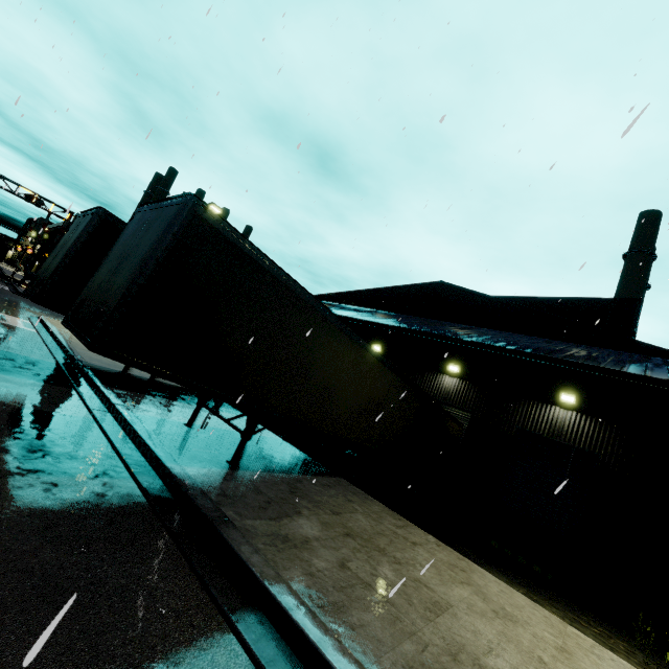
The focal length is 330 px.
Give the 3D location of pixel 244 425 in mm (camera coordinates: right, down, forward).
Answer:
(-3037, 3072, 11234)

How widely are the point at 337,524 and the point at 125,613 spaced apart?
3.87 m

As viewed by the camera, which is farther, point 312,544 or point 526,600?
point 526,600

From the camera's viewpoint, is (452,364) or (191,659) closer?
(191,659)

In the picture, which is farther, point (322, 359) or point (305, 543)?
point (322, 359)

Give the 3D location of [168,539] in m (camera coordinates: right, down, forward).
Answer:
(-2.14, 2.65, 4.32)

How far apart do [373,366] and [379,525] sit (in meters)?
4.17

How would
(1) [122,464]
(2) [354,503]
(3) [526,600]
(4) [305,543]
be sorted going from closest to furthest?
(4) [305,543], (1) [122,464], (3) [526,600], (2) [354,503]

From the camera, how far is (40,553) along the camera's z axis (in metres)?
3.33

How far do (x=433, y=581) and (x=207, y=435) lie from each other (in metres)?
5.92

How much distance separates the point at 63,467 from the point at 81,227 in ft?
22.1

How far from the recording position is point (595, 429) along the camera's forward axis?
1330 cm

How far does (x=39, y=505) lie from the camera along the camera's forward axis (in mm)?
3998

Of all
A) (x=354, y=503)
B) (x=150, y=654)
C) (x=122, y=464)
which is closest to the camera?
(x=150, y=654)

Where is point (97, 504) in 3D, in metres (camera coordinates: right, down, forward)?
(-3.15, 2.26, 4.46)

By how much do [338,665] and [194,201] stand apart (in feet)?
20.2

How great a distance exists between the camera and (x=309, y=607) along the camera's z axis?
3656 mm

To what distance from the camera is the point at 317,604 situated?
3795 millimetres

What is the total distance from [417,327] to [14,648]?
12.9 m

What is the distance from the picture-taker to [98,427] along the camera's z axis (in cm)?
700

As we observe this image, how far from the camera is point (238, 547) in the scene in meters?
4.24

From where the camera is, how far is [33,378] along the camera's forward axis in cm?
837

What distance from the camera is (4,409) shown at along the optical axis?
611cm
